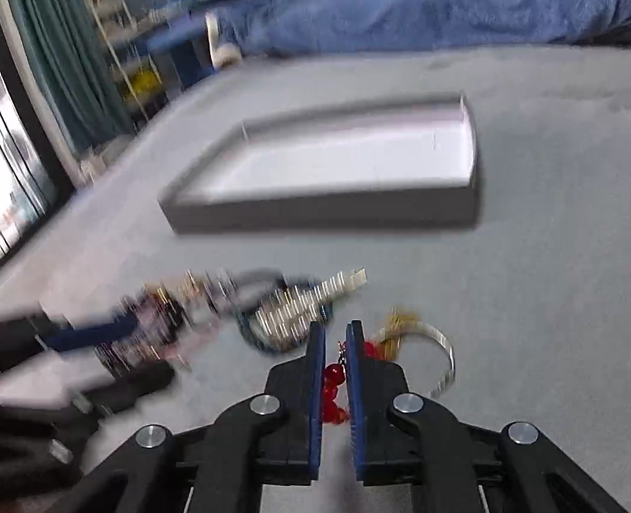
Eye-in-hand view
Out of the point at (400, 452) and the point at (360, 374), the one further from the camera is the point at (360, 374).
The distance separating the point at (360, 374) and the point at (240, 32) is roughly 121 cm.
The point at (400, 452) and the point at (285, 156) are 40 cm apart.
The depth at the point at (285, 156) is 43 cm.
Straight-line distance, the point at (164, 279) to the point at (201, 406): 15 cm.
Seen from the camera, of the point at (201, 406) and the point at (240, 32) the further one is the point at (240, 32).
The depth of the point at (170, 226) is 36 cm.
